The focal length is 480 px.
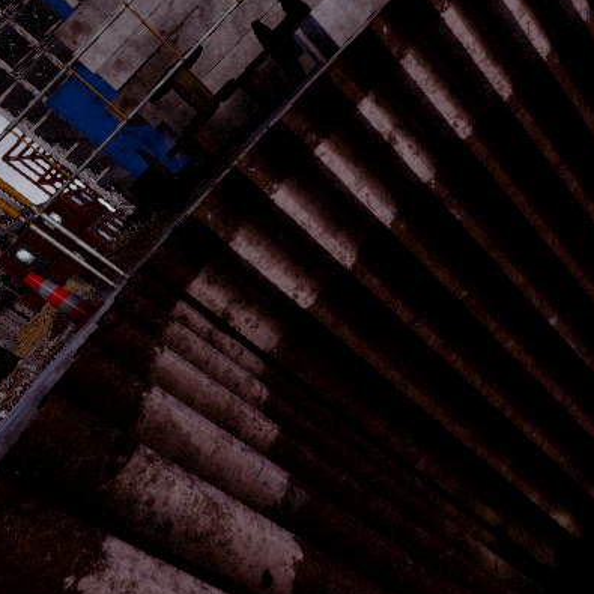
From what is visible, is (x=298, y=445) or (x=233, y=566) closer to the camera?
(x=233, y=566)

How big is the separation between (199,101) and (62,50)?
6367 cm

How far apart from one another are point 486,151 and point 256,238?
2.14 metres

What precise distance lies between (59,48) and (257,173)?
6517 cm

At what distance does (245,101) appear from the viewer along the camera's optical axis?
6.60 metres

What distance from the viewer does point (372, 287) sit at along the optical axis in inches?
166

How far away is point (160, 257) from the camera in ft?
12.8

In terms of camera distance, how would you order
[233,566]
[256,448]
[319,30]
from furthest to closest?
1. [319,30]
2. [256,448]
3. [233,566]

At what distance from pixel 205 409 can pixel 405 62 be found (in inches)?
118

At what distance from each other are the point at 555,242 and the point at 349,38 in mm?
2691

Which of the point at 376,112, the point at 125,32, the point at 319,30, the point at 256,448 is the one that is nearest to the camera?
the point at 256,448

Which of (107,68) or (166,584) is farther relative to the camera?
(107,68)

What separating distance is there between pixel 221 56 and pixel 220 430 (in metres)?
5.45

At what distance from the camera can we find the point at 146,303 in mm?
3347

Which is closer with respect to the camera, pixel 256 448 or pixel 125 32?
pixel 256 448

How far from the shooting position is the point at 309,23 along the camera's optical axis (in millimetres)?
4187

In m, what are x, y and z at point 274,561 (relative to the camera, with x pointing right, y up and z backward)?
(-0.08, -1.11, -2.13)

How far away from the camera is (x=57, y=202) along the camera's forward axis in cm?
3274

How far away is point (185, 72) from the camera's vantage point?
5.65m

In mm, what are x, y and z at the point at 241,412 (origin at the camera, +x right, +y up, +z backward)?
(-314, -697, -3058)

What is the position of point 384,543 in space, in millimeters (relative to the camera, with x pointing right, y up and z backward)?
(545, -1481, -2929)

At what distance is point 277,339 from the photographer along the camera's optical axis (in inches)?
168

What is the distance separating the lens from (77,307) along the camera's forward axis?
3.80 metres
